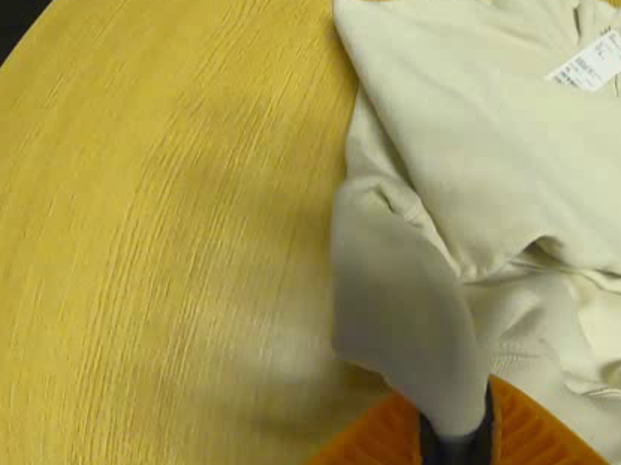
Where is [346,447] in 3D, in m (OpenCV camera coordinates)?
(0.005, 0.059, 0.106)

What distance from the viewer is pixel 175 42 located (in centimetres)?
35.2

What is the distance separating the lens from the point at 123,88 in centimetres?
34.1

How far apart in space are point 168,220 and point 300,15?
0.683 feet

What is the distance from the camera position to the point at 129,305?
0.284 meters

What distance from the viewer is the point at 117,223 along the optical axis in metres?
0.304

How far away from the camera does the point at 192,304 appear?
0.283 metres

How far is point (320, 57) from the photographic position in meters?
0.336

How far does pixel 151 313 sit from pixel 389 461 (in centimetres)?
21.7

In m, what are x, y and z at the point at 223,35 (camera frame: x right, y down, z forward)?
(-0.079, -0.172, 0.351)

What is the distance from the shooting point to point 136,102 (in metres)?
0.336

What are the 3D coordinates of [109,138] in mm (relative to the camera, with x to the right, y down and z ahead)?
(-152, -72, 327)

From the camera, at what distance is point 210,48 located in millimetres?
347

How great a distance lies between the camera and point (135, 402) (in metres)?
0.265
